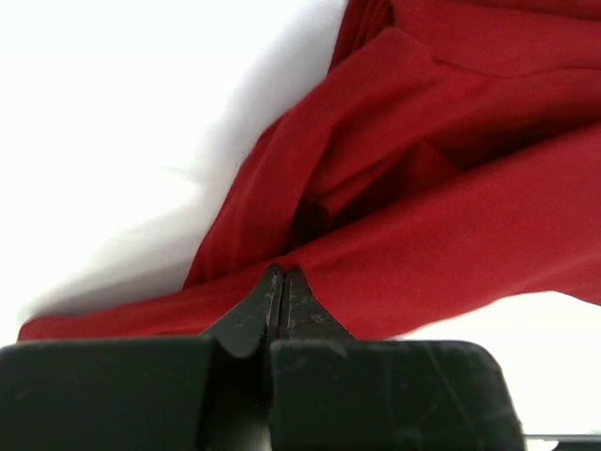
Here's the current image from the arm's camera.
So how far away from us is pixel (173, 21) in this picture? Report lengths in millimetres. 126 mm
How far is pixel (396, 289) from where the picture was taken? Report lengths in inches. 6.8 in
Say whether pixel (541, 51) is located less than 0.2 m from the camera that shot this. yep
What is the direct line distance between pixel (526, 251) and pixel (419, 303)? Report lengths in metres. 0.055 m
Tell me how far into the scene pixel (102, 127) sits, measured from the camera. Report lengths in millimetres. 144 mm
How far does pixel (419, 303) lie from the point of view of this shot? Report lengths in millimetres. 183 mm
